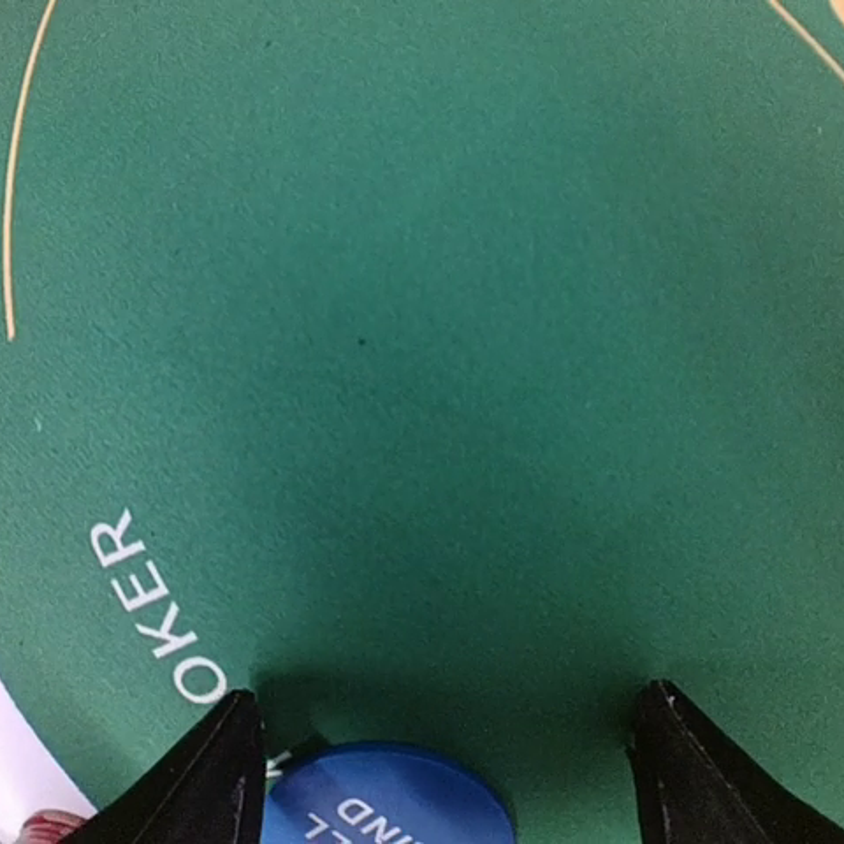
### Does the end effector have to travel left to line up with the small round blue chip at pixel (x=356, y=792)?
yes

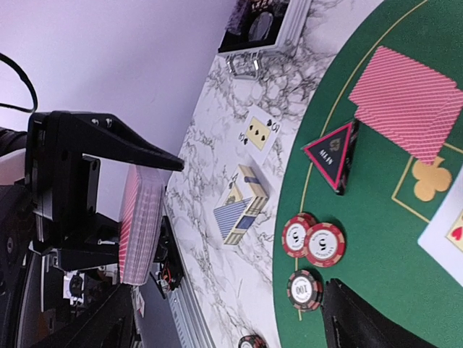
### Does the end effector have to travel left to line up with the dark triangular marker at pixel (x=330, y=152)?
no

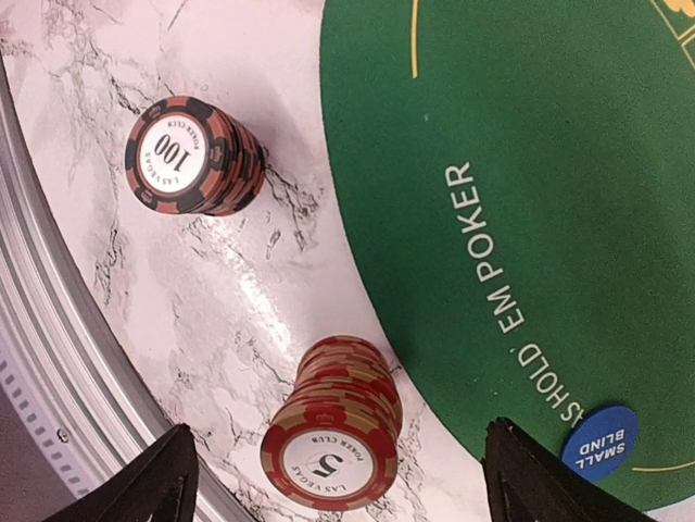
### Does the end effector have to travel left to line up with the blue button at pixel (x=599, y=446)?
no

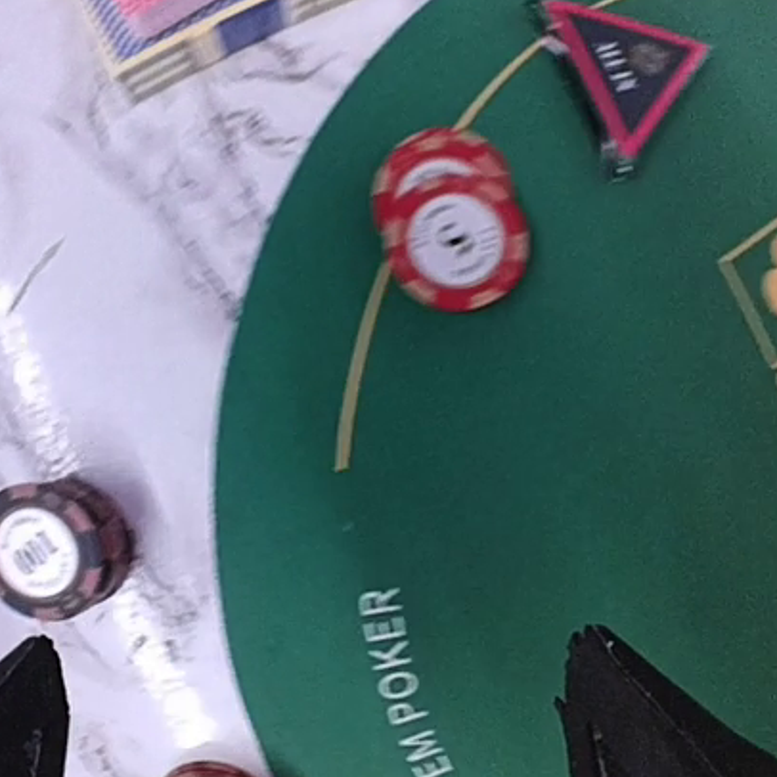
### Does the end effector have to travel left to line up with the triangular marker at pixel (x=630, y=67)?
no

